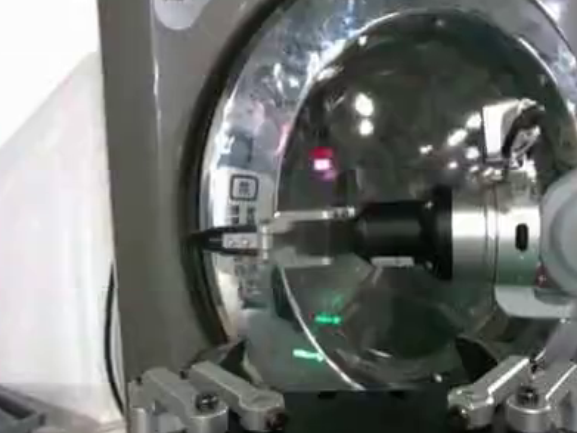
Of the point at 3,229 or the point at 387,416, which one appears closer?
the point at 387,416

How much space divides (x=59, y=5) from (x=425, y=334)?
1089 mm

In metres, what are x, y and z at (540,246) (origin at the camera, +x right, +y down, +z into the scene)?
(0.166, 0.019, 0.304)

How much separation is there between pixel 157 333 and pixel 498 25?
491 mm

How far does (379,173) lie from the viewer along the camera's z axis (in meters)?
0.536

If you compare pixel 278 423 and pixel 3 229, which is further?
pixel 3 229

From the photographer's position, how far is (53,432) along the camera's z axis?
1.004 metres

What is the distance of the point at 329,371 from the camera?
0.455 metres

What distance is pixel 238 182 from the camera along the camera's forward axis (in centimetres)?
42.7

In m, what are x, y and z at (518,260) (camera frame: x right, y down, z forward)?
(0.153, 0.029, 0.310)

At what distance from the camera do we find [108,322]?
114.7 cm

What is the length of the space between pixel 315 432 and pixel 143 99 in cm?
38.8

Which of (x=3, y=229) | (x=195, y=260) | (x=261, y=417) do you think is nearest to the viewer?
(x=261, y=417)

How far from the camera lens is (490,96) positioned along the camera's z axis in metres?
0.561

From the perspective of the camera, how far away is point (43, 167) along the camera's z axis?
113.2 cm

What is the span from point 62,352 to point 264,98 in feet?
2.976

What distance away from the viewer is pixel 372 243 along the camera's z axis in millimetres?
343

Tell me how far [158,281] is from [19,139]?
83.0cm

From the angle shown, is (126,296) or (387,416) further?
(126,296)

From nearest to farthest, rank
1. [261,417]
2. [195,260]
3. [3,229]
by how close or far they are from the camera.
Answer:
[261,417] < [195,260] < [3,229]

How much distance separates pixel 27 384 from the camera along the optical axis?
107.6cm

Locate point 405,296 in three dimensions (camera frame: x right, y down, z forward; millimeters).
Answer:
(128, 87, 521)

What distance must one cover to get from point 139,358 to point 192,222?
0.447 ft
